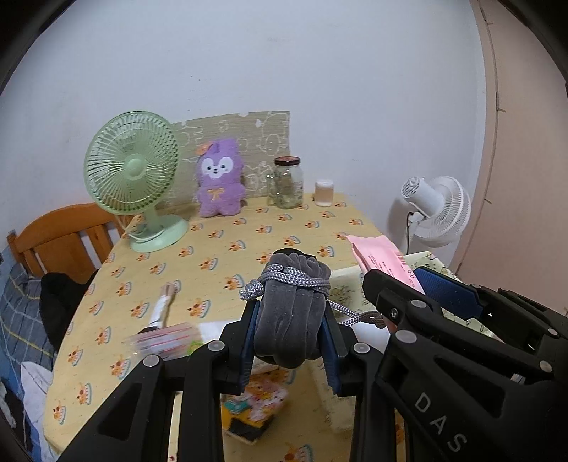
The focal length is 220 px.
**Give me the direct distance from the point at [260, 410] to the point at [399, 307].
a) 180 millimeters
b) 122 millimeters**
a

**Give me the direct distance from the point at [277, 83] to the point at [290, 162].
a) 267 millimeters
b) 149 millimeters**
a

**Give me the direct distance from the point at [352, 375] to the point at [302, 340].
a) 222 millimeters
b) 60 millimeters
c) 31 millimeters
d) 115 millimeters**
c

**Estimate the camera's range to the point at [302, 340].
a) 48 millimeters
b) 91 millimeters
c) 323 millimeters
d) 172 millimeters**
b

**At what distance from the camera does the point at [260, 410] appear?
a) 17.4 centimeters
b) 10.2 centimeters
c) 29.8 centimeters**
a

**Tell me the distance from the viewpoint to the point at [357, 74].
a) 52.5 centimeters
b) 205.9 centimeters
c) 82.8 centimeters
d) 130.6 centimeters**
a

